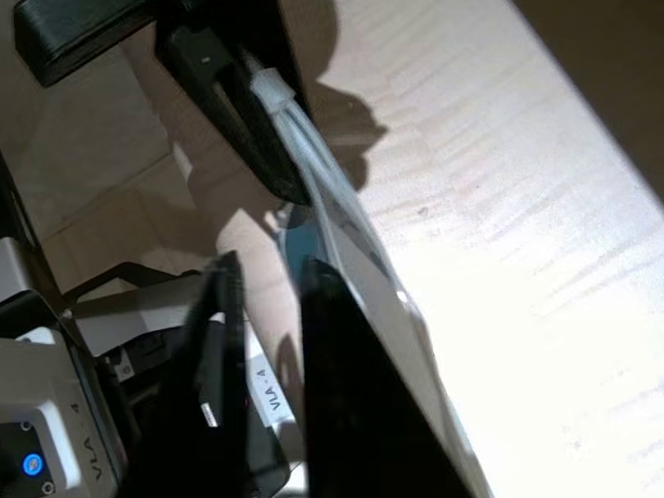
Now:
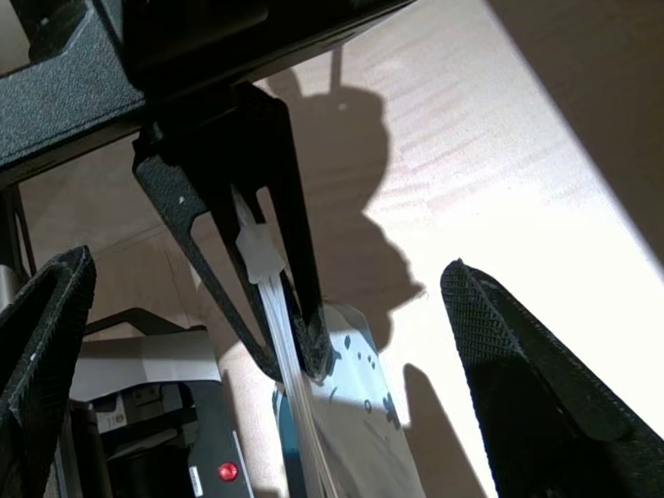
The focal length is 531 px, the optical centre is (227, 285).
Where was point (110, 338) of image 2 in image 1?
[105, 295]
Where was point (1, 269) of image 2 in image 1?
[6, 242]
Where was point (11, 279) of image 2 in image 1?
[18, 249]
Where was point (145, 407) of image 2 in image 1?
[149, 356]
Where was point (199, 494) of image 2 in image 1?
[214, 427]
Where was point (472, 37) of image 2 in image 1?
out of view
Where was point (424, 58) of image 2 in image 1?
out of view
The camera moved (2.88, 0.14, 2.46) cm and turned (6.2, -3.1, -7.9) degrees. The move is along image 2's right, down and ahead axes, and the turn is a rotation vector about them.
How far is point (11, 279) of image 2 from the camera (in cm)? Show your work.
Same point in image 1: (18, 249)
Lens distortion: small
Corrected for the turn = (18, 249) rotated by (-6.2, 3.1, 7.9) degrees = (54, 281)
Parallax in x = 54 - 11 = 43 px
Pixels from centre = 54 - 227 = -173 px
Depth = (focal length * move right - pixels from centre * move ahead) / parallax = (531 * 2.88 - (-173) * 2.46) / 43 = (1529.28 - (-425.58)) / 43 = 1954.86 / 43 = 45.5 cm
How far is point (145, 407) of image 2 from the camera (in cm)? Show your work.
Same point in image 1: (149, 356)
Lens distortion: small
Corrected for the turn = (149, 356) rotated by (-6.2, 3.1, 7.9) degrees = (164, 405)
Parallax in x = 164 - 145 = 19 px
Pixels from centre = 164 - 227 = -63 px
Depth = (focal length * move right - pixels from centre * move ahead) / parallax = (531 * 2.88 - (-63) * 2.46) / 19 = (1529.28 - (-154.98)) / 19 = 1684.26 / 19 = 88.6 cm
